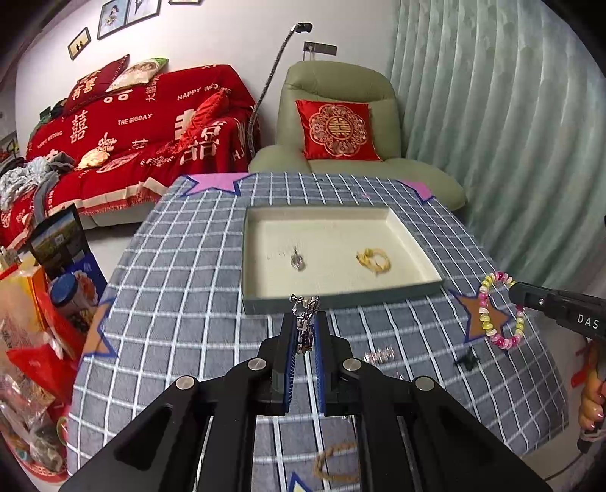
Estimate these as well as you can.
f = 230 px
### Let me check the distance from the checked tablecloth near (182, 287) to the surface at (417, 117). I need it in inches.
60.7 in.

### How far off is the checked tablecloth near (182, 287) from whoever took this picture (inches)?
11.7 in.

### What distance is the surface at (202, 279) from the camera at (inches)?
12.3 in.

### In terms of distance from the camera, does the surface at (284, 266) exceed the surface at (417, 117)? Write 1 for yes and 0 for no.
0

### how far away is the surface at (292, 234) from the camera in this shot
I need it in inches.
16.0 in.

